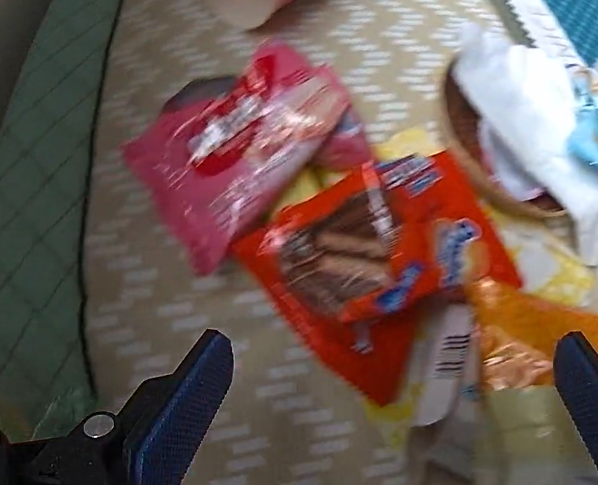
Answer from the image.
How far does the spot at pixel (273, 214) lie from the point of view of this shot?
(A) 350 millimetres (B) 183 millimetres
Answer: B
What's the range from the camera to the spot at pixel (247, 262)?
(A) 276 millimetres (B) 60 millimetres (C) 166 millimetres (D) 100 millimetres
Answer: C
From where this photo was taken, how far away is the spot at pixel (46, 83)?
(A) 234 millimetres (B) 109 millimetres
Answer: A
What depth would a depth sensor at the camera report for the spot at pixel (230, 235)?
(A) 351 millimetres (B) 174 millimetres
Answer: B
What distance separates the spot at pixel (72, 234) from the camera?
(A) 197 millimetres (B) 420 millimetres
Answer: A
the depth at the spot at pixel (117, 254)?
(A) 92 millimetres (B) 195 millimetres
Answer: B
